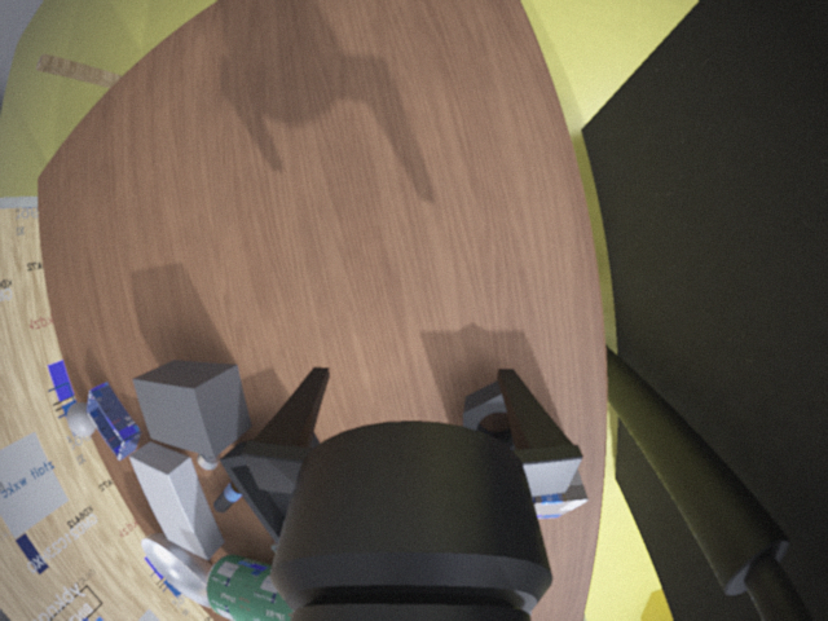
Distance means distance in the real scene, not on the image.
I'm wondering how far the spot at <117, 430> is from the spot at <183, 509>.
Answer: 4.2 inches
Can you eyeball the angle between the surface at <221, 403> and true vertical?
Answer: 0°
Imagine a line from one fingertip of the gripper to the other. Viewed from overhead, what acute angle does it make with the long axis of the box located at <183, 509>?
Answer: 88°
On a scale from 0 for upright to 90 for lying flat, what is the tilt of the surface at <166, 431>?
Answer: 90°
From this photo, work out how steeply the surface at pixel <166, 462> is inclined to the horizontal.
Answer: 90°
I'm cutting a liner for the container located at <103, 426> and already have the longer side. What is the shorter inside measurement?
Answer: 1.5 inches
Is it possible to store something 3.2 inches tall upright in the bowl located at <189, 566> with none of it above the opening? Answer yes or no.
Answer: no
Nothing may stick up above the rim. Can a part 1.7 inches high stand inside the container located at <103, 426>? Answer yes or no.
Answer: no
